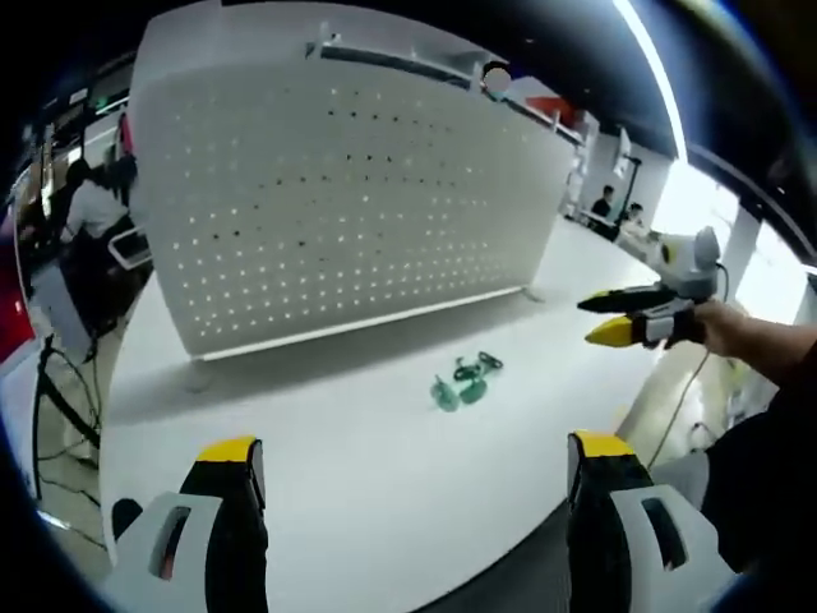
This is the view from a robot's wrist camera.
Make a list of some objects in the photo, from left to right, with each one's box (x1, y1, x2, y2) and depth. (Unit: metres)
white perforated board: [129, 60, 573, 355], 0.254 m
green plastic clip: [453, 358, 483, 382], 0.375 m
green plastic clip: [477, 351, 504, 373], 0.408 m

